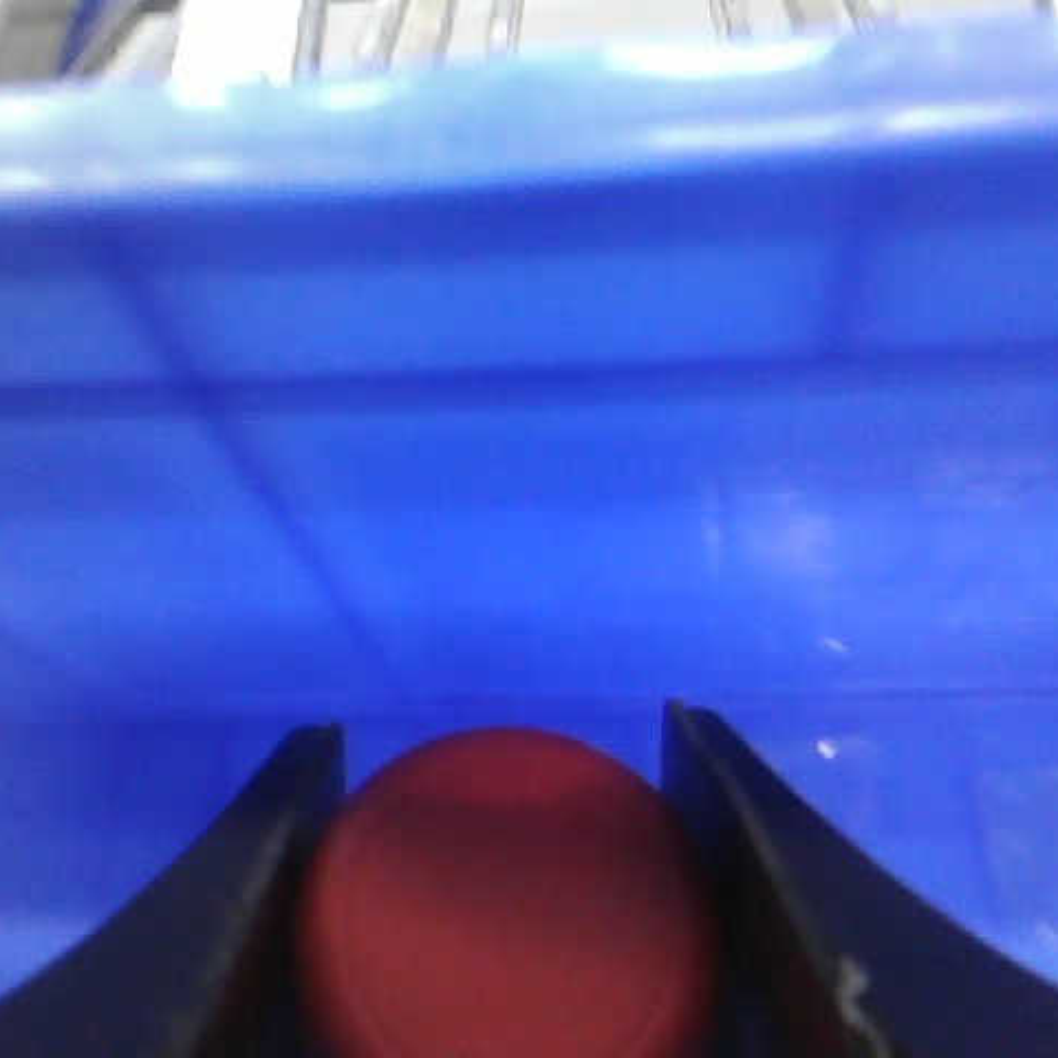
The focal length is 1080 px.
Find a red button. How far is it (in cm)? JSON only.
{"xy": [505, 904], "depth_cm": 8.9}
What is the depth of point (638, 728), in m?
0.22
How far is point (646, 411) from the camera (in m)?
0.13
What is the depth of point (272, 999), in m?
0.08
